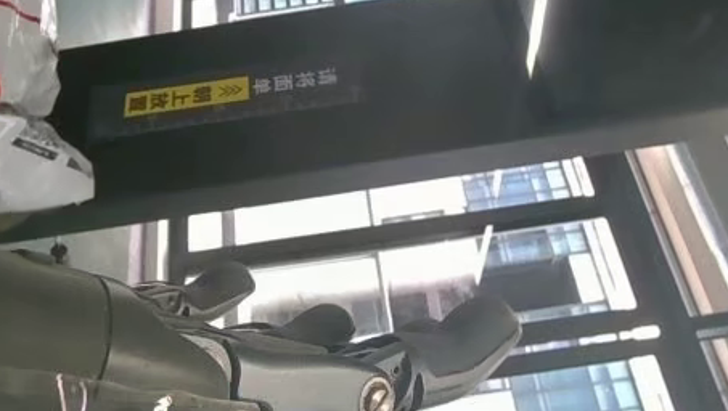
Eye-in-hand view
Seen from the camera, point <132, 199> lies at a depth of 46cm.
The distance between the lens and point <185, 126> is 48cm.
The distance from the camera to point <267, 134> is 47cm.
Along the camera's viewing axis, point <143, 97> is 49cm out.
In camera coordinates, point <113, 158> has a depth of 47cm.
